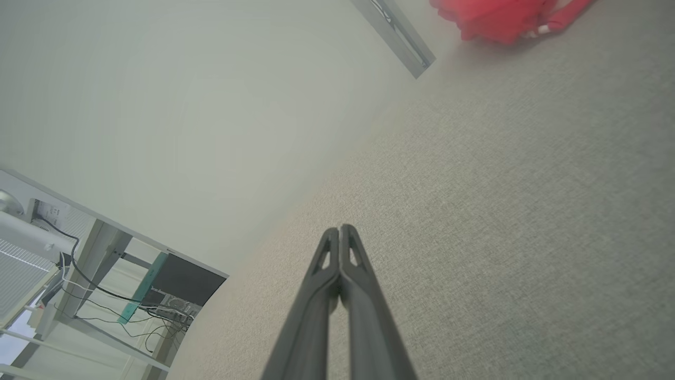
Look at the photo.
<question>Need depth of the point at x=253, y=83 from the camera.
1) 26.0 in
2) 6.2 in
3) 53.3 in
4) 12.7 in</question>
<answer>1)</answer>
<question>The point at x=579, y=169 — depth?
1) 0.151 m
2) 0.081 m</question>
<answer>1)</answer>
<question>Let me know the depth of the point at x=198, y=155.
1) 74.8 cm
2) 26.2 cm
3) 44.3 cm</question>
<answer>1)</answer>
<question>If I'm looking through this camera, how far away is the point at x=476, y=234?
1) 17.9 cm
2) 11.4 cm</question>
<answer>1)</answer>
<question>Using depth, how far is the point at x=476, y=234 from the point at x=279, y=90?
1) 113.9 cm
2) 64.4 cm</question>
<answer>2)</answer>
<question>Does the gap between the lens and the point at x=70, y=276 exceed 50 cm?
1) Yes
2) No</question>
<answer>1)</answer>
